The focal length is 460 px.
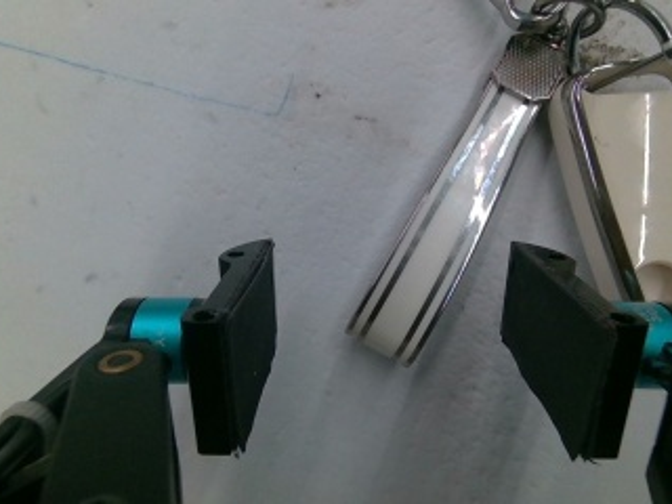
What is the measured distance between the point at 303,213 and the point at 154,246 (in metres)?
0.045

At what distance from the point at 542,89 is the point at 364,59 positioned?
0.050 m

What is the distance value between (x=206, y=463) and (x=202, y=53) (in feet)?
0.387

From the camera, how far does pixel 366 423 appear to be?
12.1 cm

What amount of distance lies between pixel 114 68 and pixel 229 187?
5.5cm

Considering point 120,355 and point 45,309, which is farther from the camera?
point 45,309

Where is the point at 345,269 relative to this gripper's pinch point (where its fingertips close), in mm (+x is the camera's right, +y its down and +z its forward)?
(-10, -3, 13)

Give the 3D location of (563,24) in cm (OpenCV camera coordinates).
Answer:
(6.1, -6.1, 11.9)

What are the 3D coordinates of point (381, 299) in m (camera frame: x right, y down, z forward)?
(0.011, 0.012, 0.115)

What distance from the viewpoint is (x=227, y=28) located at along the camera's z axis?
0.454ft

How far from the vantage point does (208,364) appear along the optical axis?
0.232ft

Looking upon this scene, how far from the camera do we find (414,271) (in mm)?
114

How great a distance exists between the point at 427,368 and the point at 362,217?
44 millimetres

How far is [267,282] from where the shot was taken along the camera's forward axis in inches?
3.71

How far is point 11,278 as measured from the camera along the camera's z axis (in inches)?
5.47

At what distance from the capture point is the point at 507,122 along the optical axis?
0.117 metres

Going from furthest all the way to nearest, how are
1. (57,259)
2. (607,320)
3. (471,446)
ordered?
(57,259)
(471,446)
(607,320)

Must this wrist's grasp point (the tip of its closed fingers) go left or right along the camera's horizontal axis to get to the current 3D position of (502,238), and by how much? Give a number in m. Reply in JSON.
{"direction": "right", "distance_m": 0.033}

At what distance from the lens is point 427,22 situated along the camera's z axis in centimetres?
13.0

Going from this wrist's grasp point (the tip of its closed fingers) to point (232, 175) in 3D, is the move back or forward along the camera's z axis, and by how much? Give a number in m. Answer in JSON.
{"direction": "forward", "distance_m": 0.020}

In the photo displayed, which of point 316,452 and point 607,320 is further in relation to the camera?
point 316,452

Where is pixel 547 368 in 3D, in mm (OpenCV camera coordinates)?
(39, 21, 82)

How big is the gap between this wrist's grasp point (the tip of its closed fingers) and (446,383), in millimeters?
32

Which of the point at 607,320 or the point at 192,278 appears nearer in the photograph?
the point at 607,320

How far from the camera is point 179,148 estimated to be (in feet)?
0.447

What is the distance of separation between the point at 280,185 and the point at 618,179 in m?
0.091

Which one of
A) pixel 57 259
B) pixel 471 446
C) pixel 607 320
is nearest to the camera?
pixel 607 320
